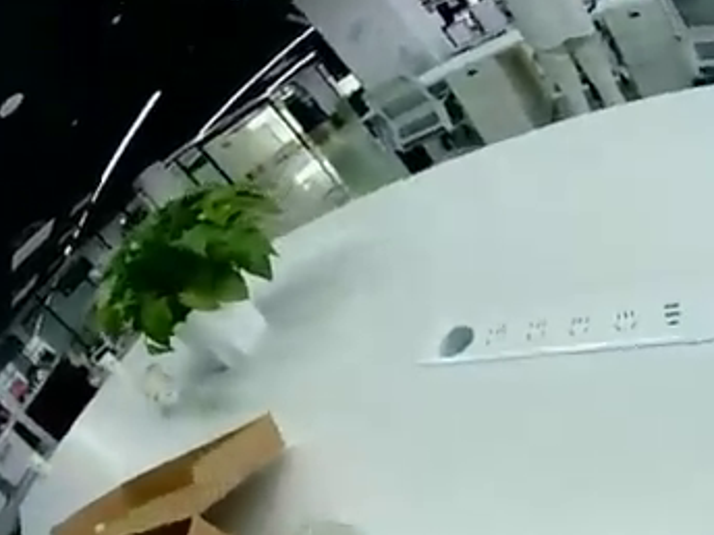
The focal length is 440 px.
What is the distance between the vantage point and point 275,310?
83.8cm

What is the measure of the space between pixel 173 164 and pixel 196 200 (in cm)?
575.8

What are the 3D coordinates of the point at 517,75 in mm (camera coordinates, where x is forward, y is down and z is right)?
(2740, -1402, 1112)

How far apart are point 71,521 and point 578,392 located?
590 millimetres

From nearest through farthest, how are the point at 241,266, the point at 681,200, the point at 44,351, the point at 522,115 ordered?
the point at 681,200 < the point at 241,266 < the point at 522,115 < the point at 44,351

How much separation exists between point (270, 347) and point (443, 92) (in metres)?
2.82

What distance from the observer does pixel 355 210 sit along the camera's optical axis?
1.08 metres

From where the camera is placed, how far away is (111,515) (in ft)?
1.50

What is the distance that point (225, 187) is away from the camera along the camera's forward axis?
2.273ft

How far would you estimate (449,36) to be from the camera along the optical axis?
483.4 centimetres

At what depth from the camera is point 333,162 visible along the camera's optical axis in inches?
214.32

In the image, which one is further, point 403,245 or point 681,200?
point 403,245

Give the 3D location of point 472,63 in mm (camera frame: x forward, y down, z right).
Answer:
(2683, -1422, 773)

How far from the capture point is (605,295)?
34.9cm

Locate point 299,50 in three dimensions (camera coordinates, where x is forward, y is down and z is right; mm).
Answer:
(5452, -3020, -700)

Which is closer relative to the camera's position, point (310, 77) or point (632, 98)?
point (632, 98)

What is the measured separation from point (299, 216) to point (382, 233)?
4.84 m

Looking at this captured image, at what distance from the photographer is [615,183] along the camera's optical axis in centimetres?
48.6

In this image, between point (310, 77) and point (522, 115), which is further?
point (310, 77)

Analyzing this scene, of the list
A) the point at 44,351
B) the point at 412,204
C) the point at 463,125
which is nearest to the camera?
the point at 412,204

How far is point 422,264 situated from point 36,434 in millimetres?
2144

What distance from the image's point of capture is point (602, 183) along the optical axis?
50.7cm

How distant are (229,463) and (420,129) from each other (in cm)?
310.7
